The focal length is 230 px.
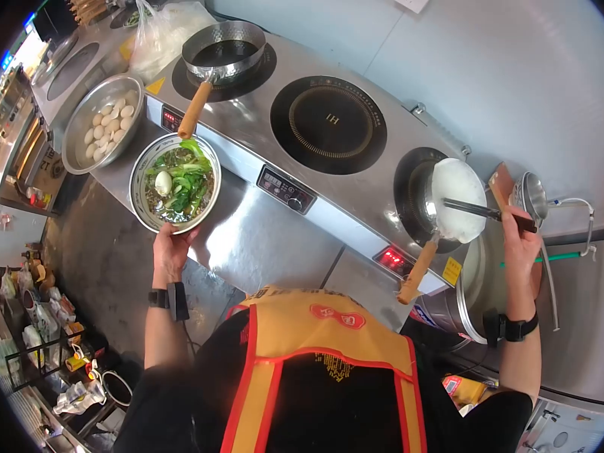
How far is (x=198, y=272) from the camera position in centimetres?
125.1

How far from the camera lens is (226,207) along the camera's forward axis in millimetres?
573

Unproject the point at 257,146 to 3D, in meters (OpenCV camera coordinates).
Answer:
(-0.099, -0.173, 0.479)

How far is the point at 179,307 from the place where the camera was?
13.99 inches

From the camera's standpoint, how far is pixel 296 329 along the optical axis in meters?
0.254

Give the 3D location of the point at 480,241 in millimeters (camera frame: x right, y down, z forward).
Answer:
(1018, 87, 1040)

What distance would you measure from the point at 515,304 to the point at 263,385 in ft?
1.178

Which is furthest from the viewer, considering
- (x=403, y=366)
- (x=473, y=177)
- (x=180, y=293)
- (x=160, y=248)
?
(x=473, y=177)

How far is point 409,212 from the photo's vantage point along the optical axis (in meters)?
0.521

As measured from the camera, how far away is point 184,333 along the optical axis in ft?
1.140

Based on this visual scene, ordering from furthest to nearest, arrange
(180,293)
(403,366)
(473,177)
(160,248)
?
(473,177)
(160,248)
(180,293)
(403,366)

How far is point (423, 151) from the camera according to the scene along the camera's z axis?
54.0cm

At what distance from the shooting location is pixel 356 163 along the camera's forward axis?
0.525m

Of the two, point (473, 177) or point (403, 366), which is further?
point (473, 177)

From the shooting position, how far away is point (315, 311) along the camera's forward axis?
0.299 meters

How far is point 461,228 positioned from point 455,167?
0.487 feet

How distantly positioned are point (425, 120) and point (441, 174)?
40.0 centimetres

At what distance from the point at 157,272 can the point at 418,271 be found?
51.3cm

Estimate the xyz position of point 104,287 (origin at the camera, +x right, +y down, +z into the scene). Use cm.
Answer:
(-137.2, 41.1, 112.3)

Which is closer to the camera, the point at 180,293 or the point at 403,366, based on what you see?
the point at 403,366

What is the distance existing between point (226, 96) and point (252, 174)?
0.219m

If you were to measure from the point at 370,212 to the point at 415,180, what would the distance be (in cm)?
16.5
